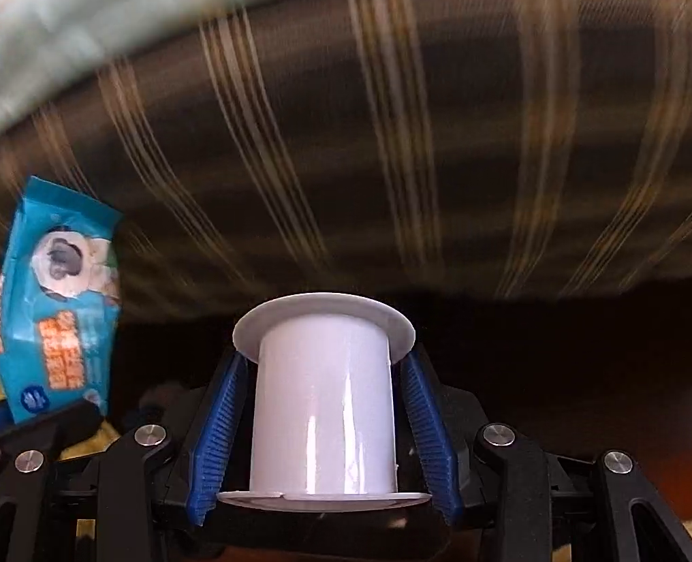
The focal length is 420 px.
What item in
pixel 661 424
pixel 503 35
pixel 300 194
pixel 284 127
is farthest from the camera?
pixel 661 424

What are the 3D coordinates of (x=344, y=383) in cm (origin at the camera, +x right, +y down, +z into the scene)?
(0.0, 2.2, 8.8)

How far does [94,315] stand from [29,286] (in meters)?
0.026

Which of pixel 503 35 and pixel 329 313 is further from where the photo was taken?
pixel 329 313

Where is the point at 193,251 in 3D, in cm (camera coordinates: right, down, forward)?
(-5.8, -1.1, 15.2)

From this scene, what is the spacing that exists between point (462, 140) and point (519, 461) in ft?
0.237

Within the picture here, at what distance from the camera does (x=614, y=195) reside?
0.103 meters

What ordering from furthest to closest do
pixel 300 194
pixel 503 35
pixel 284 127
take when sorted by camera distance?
pixel 300 194 > pixel 284 127 > pixel 503 35

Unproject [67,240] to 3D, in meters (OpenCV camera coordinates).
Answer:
(-0.096, -0.013, 0.121)

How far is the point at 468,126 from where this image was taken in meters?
0.090

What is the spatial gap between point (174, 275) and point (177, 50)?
11.0 centimetres

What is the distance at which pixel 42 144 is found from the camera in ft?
0.352

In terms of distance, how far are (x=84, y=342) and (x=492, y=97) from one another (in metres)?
0.145

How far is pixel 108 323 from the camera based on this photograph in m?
0.133

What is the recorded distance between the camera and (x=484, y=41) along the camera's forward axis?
7.4 cm

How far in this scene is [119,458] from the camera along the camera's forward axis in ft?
0.222

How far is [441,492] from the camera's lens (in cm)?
7.4

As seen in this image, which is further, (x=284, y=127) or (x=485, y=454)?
(x=284, y=127)

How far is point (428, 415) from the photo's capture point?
3.53 inches

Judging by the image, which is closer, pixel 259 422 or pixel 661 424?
pixel 259 422

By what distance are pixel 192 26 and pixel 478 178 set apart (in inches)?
3.21

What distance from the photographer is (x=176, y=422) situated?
0.085 m
